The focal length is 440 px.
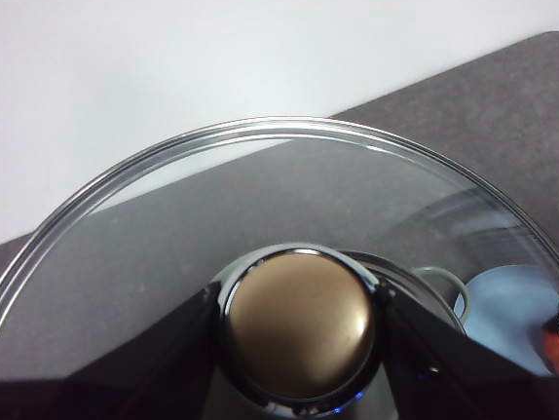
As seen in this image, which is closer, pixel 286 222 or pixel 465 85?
pixel 286 222

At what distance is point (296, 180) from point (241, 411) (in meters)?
0.618

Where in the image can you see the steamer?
[438, 282]

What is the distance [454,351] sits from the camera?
0.087 metres

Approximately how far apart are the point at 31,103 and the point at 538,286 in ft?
2.302

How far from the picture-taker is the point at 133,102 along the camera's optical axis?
0.662 m

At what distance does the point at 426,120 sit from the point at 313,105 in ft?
0.702

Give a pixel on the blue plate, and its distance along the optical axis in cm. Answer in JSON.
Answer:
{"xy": [505, 306], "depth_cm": 54.4}

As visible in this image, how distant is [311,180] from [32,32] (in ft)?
1.431

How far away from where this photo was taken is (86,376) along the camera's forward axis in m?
0.082

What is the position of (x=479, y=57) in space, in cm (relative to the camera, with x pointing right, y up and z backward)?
(41.5, 31.8, -90.2)

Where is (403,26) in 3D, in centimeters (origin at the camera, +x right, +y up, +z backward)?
(22.0, 32.5, -77.6)

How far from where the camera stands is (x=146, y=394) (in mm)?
78

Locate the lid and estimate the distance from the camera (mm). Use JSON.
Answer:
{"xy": [156, 214], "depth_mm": 744}

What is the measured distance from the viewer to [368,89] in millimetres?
834

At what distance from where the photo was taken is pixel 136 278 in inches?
25.93

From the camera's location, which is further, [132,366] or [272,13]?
[272,13]

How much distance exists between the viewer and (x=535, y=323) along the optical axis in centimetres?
52.3

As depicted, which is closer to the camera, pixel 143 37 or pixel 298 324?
pixel 298 324

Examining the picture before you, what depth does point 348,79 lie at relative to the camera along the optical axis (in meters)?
0.801
